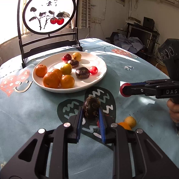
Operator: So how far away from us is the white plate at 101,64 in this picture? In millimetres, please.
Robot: Approx. 296 millimetres.
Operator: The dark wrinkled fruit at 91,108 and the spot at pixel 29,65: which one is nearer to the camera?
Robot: The dark wrinkled fruit at 91,108.
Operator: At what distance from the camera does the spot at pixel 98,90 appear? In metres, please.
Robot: Approx. 0.232 metres.
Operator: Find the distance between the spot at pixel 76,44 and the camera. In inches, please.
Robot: Approx. 19.3 inches.
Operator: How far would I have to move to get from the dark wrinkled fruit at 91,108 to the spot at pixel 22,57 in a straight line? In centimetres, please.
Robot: Approx. 43.9 centimetres.
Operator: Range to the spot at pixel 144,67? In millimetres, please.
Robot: Approx. 351 millimetres.
